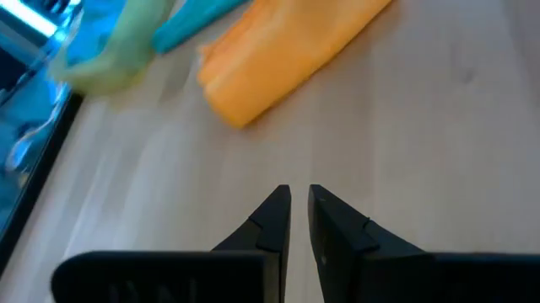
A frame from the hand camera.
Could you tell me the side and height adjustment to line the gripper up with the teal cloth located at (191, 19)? left: 5.1 inches; up: 4.2 inches
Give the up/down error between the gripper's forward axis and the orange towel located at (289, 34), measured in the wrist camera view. up: 2.9 inches
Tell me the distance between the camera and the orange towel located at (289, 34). 9.2 inches
